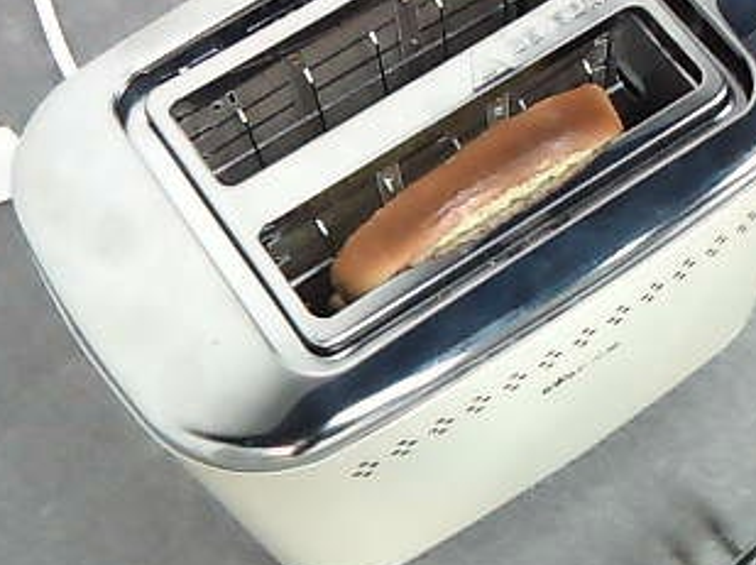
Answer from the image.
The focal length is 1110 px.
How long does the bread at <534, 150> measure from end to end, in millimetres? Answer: Estimated 98 mm.
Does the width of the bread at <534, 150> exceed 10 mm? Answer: yep
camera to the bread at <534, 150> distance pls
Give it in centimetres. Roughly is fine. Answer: Looks like 32 cm.
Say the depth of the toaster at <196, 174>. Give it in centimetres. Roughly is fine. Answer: Roughly 33 cm.
